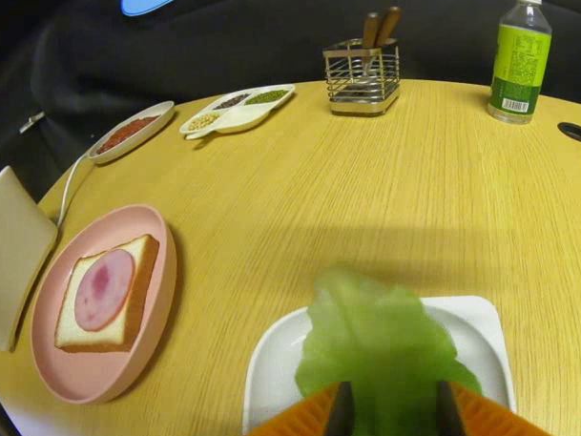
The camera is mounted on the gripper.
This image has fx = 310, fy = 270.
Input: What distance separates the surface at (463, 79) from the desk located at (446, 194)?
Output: About 42.6 centimetres.
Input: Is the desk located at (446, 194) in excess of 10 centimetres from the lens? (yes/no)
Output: Yes.
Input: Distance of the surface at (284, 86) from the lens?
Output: About 51.0 centimetres.
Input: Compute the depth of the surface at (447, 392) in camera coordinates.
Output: About 10.2 centimetres.
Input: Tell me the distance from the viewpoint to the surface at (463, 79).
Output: About 48.5 centimetres.
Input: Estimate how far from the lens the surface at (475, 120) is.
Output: About 32.6 centimetres.
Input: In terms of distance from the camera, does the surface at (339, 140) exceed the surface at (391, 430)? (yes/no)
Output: Yes.
